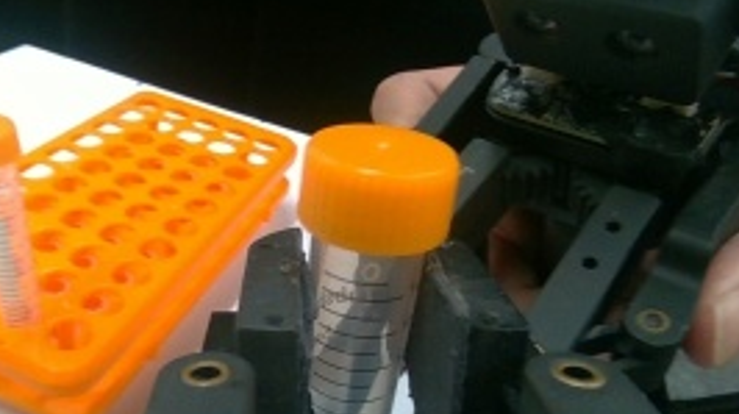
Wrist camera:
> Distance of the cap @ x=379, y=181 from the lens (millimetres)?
79 mm
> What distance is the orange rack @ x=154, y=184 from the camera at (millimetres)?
330 mm
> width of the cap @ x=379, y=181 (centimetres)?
2.1 cm
